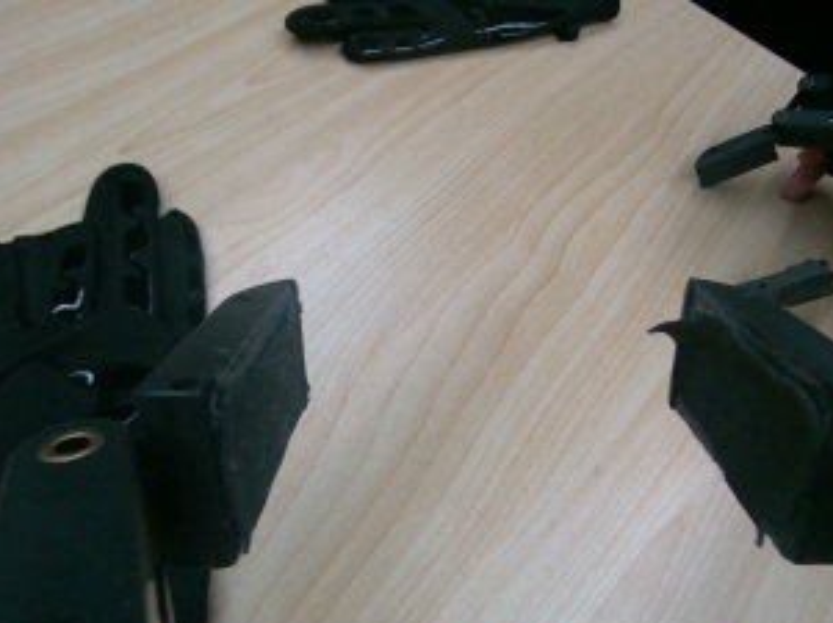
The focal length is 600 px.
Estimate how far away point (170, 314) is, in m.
0.233
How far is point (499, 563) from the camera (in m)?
0.224
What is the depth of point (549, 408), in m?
0.258
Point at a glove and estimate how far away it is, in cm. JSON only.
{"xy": [383, 31], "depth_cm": 33.6}
